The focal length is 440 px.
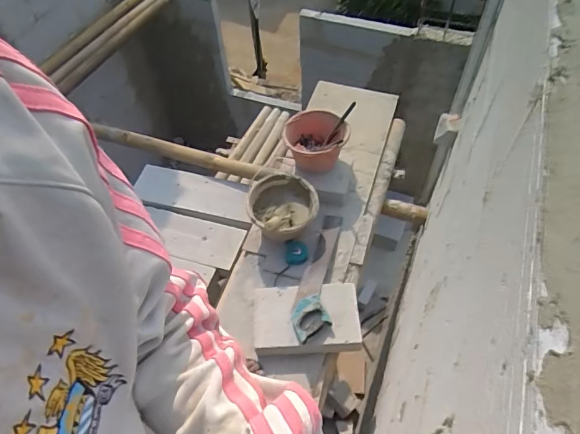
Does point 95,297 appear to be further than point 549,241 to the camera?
No

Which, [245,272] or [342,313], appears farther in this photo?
[245,272]

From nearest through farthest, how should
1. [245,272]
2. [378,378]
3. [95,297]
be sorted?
[95,297] < [245,272] < [378,378]

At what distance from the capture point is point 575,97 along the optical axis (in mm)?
440

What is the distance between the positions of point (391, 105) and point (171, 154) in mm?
1051

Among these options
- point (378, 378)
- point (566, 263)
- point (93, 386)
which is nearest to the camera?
point (93, 386)

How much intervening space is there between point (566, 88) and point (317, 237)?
1185 millimetres

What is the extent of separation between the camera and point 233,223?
1.926 m

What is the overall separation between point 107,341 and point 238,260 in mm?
1372

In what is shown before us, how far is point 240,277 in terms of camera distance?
5.174 feet

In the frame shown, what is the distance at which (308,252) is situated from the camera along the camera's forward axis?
156.3 centimetres

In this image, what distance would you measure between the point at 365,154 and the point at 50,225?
176.0 cm

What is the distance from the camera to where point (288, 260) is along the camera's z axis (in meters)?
1.567

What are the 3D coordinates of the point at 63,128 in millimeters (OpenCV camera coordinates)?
(-104, -40, 198)

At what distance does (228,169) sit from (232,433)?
5.960 ft

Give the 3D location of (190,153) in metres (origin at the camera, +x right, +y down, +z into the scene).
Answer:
(-0.479, -0.304, 2.087)

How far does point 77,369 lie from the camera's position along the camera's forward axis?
225 millimetres

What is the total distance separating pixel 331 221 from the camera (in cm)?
166.8

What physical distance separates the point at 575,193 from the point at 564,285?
9.1 centimetres

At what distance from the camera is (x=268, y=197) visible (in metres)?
1.601

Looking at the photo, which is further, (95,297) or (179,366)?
(179,366)

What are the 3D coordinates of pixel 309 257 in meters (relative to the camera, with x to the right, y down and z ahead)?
(0.065, 0.143, 1.548)

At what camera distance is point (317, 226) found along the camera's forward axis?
1.626m
